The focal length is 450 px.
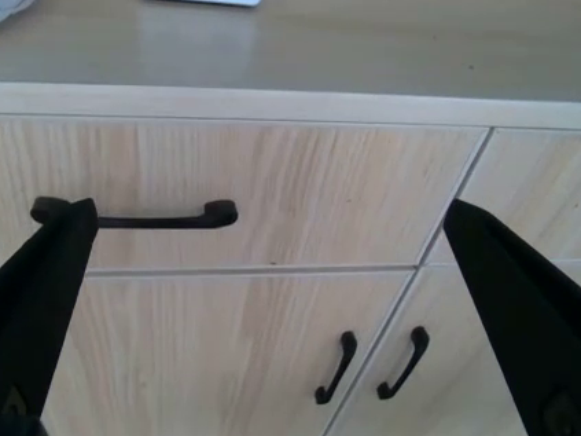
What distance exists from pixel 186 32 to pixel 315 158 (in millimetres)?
118

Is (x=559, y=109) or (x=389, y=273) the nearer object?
(x=559, y=109)

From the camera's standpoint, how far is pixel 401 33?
0.326m

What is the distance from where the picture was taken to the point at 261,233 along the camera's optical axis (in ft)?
1.142

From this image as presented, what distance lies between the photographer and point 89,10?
28.3 cm

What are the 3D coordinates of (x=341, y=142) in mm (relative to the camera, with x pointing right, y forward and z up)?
(32, 297, 49)

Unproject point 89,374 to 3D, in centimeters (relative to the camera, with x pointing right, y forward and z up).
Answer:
(-19.6, 40.6, -15.3)

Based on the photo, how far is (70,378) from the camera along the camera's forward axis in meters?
0.405

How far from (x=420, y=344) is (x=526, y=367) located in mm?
387

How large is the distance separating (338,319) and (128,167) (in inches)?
9.98

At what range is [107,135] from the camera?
10.12 inches

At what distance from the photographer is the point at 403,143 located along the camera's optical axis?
30.8 cm

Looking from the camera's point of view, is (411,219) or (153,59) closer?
(153,59)

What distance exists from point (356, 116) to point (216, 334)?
0.773 ft

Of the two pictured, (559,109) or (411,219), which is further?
(411,219)

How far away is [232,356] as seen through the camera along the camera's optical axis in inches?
16.84

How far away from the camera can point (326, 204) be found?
1.106ft
